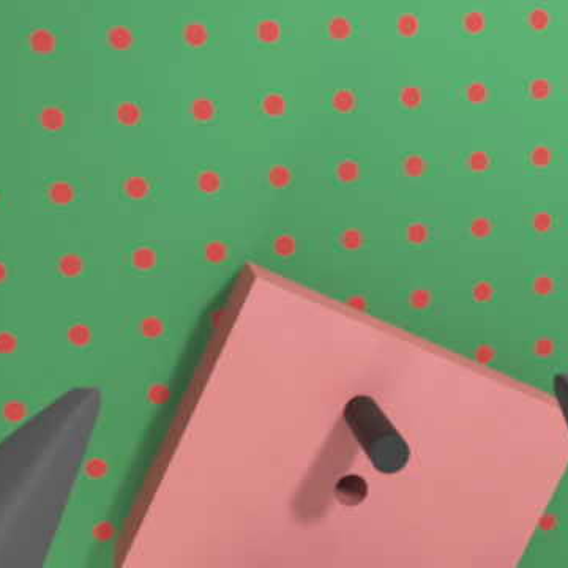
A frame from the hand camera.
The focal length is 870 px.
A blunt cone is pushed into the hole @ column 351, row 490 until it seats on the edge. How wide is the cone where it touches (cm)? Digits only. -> 1.9
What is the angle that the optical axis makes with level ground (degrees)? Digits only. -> 77
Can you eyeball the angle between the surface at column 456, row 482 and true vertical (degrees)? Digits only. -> 90
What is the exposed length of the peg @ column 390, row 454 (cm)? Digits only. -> 6.2
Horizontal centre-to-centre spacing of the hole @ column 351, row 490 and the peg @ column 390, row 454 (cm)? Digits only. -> 4.5
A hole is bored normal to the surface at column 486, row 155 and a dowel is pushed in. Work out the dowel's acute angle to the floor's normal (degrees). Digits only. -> 0
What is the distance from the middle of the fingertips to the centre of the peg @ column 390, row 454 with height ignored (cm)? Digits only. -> 12.3
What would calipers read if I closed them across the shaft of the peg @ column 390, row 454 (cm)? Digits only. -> 1.9
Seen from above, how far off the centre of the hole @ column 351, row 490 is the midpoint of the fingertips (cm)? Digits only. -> 16.0
